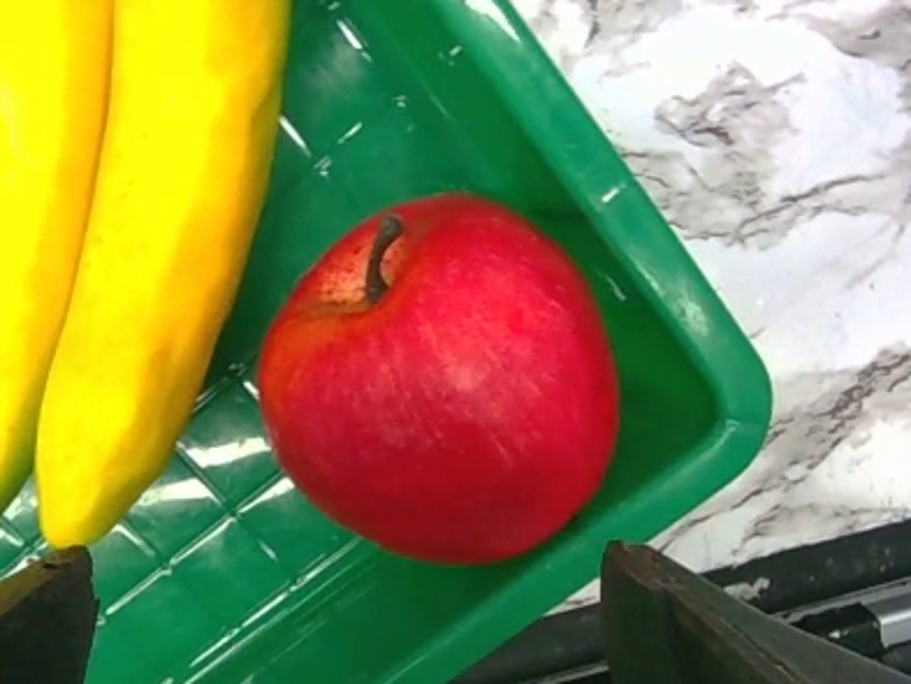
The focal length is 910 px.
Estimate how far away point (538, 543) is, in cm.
19.1
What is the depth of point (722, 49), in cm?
22.0
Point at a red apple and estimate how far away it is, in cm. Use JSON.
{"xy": [439, 376], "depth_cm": 16.6}
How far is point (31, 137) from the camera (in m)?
0.19
